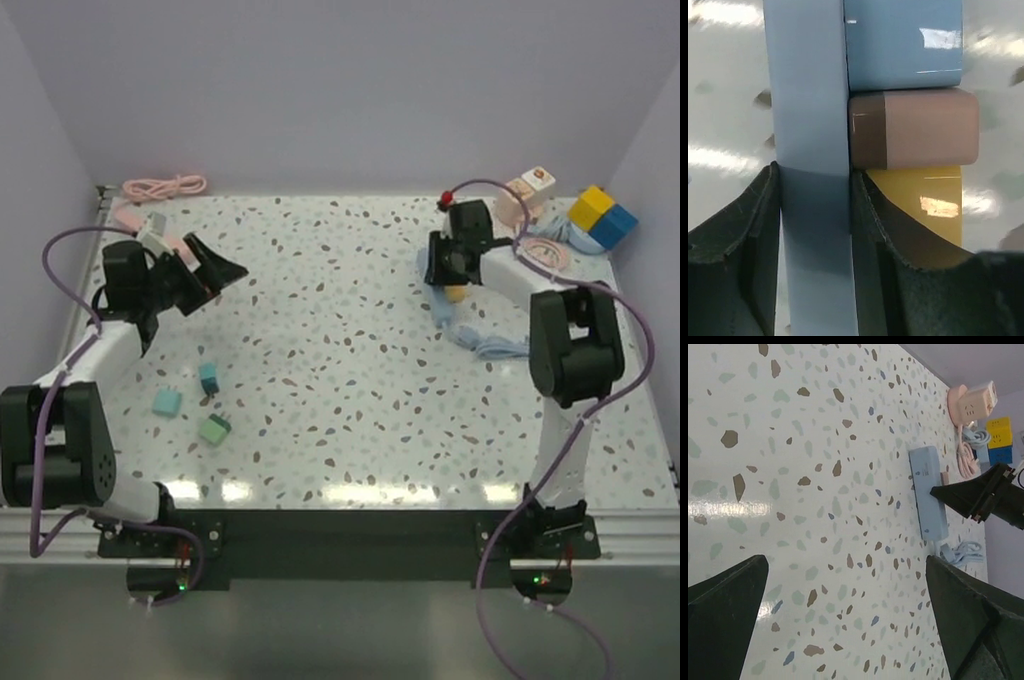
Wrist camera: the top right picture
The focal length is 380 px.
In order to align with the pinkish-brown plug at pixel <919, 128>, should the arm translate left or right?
right
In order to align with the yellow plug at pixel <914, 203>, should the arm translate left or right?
right
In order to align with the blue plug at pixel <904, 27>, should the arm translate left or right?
right
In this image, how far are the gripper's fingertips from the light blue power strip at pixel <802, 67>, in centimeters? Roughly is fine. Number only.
4
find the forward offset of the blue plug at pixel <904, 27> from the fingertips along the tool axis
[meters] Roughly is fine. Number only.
0.03
